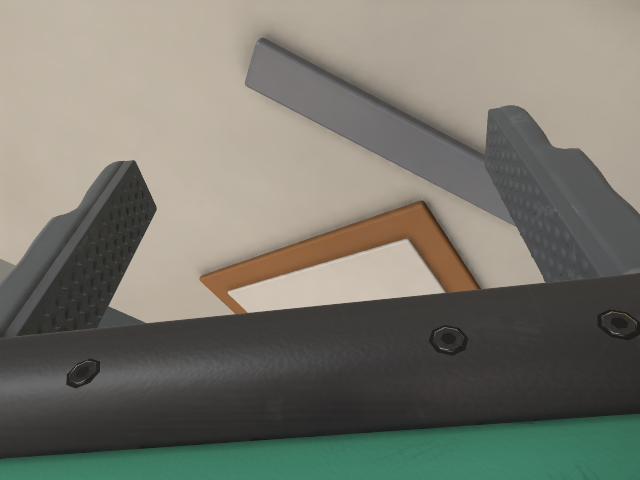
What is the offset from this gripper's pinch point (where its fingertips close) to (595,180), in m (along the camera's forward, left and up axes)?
(-0.049, -0.064, -0.012)

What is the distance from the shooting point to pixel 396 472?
47 mm

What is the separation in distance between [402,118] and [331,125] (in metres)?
0.049

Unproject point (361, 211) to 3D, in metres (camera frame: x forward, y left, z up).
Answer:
(0.376, -0.034, 0.023)

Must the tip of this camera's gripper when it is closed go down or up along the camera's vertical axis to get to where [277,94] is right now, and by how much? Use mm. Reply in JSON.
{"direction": "up", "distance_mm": 73}

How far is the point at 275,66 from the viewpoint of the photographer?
0.978 feet

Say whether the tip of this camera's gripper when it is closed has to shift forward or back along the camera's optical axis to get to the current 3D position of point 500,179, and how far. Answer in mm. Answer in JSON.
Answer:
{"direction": "back", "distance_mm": 18}

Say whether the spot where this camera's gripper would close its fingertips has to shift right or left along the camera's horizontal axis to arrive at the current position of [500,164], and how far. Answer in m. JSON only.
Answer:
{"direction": "right", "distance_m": 0.054}

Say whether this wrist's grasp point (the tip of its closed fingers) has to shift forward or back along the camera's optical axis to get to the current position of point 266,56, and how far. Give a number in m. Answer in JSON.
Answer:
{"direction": "forward", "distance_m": 0.144}

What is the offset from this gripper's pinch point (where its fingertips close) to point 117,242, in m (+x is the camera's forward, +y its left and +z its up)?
(-0.018, 0.055, -0.026)

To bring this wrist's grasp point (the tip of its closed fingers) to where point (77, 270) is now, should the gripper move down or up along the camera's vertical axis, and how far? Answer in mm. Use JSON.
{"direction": "down", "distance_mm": 33}

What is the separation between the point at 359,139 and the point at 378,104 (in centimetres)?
2.9

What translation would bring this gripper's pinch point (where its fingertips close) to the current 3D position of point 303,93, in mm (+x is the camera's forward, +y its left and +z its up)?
(155, 7, 71)

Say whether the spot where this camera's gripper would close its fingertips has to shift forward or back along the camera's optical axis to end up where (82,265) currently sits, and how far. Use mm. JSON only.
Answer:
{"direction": "back", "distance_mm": 34}

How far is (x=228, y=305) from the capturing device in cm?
51.9

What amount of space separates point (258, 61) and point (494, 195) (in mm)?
181

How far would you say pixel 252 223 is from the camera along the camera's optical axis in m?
0.424

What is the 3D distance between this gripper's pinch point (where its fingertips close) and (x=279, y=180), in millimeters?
231

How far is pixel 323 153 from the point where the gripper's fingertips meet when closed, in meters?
0.200

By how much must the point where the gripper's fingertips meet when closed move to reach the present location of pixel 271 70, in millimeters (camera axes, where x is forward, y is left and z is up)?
(150, 28, 85)
